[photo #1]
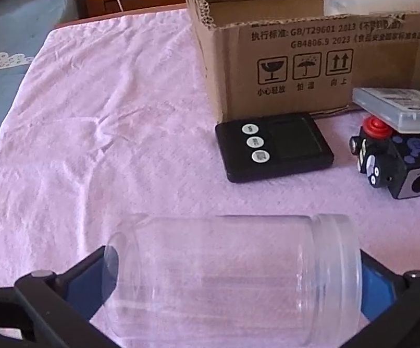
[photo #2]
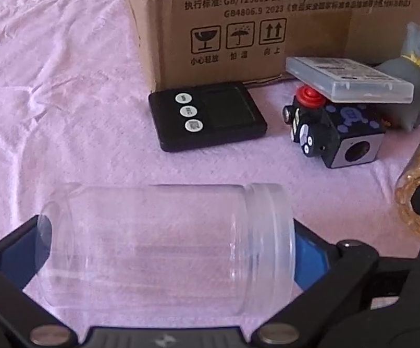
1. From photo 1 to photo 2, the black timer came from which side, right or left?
right
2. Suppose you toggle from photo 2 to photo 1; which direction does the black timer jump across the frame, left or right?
right
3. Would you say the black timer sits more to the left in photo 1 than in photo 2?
no
